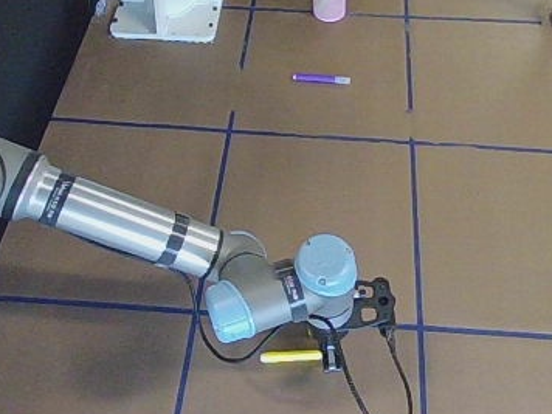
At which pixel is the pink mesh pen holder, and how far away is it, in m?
(331, 6), 1.439 m
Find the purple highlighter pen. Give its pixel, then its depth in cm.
(337, 79), 133.8 cm
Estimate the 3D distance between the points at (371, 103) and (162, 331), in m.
0.656
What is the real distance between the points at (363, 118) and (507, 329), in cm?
52.2
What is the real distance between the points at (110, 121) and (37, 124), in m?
0.255
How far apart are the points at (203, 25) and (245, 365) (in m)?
0.826
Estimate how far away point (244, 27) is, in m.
1.445
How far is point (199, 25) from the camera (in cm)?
142.4
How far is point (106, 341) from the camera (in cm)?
99.2
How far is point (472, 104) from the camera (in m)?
1.302
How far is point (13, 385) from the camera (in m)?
0.953
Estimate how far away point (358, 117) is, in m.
1.280
